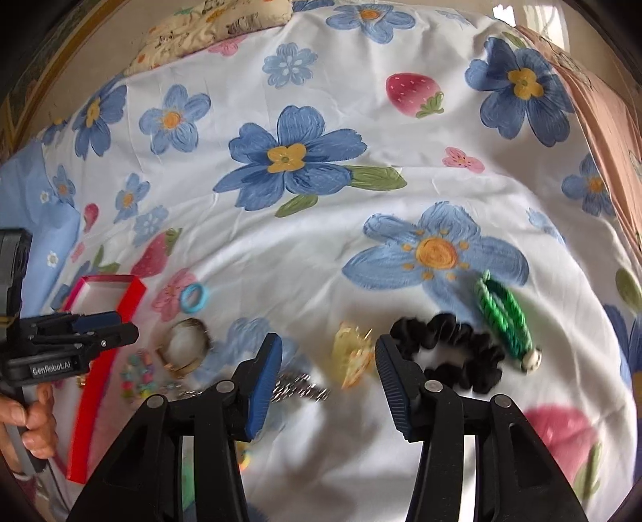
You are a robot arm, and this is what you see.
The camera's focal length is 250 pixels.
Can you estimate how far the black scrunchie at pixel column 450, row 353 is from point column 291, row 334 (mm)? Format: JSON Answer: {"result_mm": 124}
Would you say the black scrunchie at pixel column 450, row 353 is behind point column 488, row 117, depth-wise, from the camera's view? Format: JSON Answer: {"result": false}
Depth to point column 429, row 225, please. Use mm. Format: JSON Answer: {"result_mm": 251}
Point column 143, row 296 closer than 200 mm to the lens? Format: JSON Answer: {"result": false}
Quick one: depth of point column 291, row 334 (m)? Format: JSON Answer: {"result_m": 0.198}
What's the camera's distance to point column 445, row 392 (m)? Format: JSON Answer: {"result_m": 0.070}
